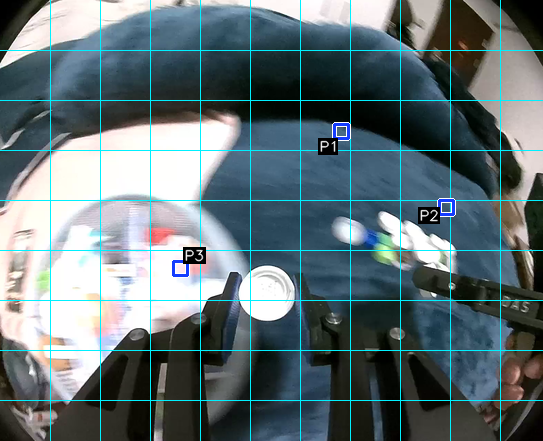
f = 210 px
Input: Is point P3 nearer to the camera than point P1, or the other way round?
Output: point P3
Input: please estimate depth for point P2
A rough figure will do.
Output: around 41 cm
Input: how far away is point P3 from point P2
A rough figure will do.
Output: around 59 cm
